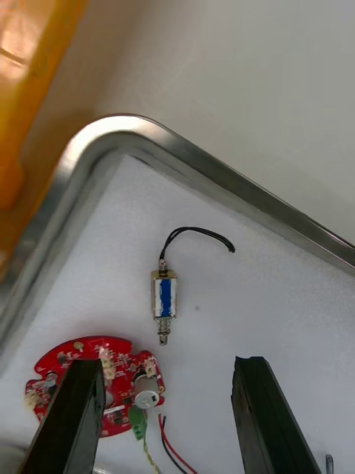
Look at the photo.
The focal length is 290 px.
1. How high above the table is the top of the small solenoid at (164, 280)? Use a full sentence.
Measured up from the table, the highest point of the small solenoid at (164, 280) is at 0.6 in.
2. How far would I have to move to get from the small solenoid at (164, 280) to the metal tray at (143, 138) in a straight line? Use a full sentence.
The vector from the small solenoid at (164, 280) to the metal tray at (143, 138) has a length of 3.4 in.
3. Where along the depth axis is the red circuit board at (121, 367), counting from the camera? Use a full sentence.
The distance between the lens and the red circuit board at (121, 367) is 7.8 in.
